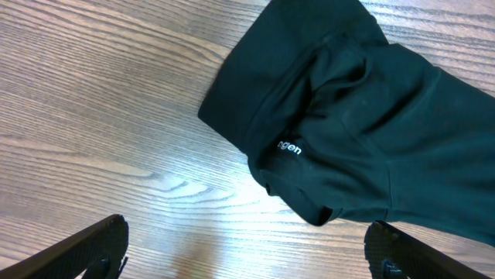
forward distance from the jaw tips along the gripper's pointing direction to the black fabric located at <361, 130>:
0.171 m
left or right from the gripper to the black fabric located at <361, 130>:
right
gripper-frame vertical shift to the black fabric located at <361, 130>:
down by 0.035 m
